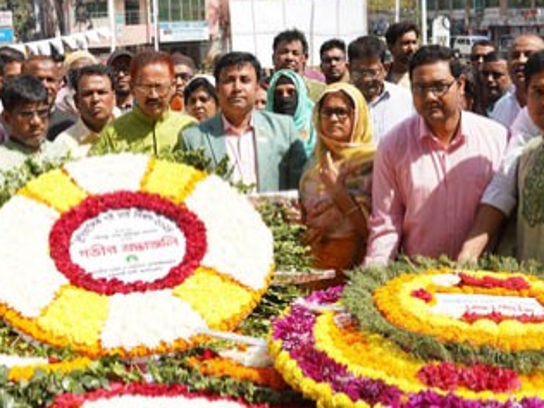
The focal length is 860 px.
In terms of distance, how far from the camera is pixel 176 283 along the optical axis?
162 inches

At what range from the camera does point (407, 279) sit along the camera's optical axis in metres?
3.75

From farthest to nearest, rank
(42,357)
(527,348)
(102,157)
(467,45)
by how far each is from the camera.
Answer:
(467,45) → (102,157) → (42,357) → (527,348)

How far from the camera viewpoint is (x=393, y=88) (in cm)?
695

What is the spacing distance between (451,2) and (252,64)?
2517 inches

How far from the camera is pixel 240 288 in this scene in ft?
13.6

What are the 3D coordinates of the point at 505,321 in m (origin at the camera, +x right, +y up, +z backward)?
(0.86, -0.44, -3.32)

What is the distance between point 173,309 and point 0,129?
1810 mm

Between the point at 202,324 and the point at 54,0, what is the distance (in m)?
53.3

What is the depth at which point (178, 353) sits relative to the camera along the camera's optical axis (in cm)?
387

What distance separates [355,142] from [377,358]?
65.4 inches

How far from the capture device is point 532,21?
5682cm

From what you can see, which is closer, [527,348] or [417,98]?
[527,348]

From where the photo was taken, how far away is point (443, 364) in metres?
3.18

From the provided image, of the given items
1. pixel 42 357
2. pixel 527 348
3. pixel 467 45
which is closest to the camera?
pixel 527 348

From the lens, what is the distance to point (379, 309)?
11.5ft

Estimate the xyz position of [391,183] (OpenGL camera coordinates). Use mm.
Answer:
(584, 103, -4315)

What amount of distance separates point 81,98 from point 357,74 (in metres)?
2.29

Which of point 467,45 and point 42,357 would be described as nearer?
point 42,357

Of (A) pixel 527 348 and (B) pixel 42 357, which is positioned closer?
(A) pixel 527 348

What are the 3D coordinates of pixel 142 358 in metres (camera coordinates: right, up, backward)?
(-0.57, -0.68, -3.79)

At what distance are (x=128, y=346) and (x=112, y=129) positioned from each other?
160 cm

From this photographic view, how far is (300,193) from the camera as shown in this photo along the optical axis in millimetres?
4685
